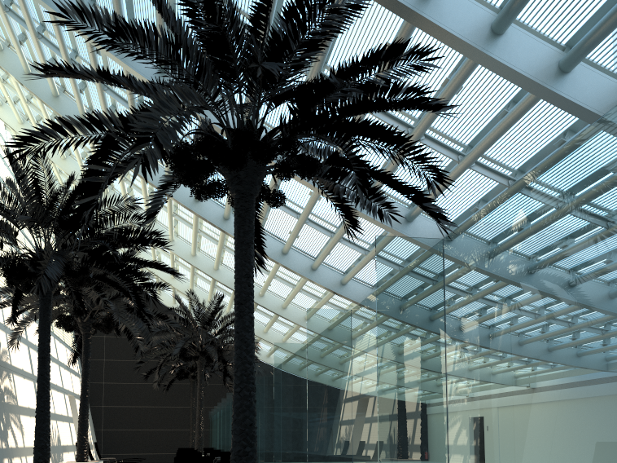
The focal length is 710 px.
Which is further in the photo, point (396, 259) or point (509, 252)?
point (396, 259)

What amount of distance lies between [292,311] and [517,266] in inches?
891

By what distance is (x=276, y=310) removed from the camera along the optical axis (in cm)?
2633

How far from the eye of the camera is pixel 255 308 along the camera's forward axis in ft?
94.2

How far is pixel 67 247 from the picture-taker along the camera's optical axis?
50.1 ft

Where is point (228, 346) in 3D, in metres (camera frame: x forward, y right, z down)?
(26.86, -3.07, 4.37)

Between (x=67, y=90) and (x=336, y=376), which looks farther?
(x=67, y=90)

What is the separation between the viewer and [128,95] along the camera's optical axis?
55.8 feet

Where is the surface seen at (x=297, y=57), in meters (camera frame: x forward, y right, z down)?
(7.90, -0.11, -1.78)

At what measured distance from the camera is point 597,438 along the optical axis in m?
3.08

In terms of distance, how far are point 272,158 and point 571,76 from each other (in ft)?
12.6

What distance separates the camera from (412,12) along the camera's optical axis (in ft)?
29.9

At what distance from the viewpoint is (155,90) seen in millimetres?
8482

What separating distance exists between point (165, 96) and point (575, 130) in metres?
6.40

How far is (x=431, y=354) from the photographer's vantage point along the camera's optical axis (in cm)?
496

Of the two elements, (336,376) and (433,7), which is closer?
(336,376)

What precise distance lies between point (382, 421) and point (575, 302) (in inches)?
72.5

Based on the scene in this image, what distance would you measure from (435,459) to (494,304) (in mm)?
1252

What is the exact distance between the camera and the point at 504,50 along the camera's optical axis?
916 cm

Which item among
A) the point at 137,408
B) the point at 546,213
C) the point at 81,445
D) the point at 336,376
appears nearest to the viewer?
the point at 546,213

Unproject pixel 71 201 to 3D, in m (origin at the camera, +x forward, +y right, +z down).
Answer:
(13.73, -4.48, -0.53)

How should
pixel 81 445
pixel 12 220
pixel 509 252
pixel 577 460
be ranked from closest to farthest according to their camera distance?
pixel 577 460 → pixel 509 252 → pixel 12 220 → pixel 81 445

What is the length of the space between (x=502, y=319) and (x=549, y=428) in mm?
807
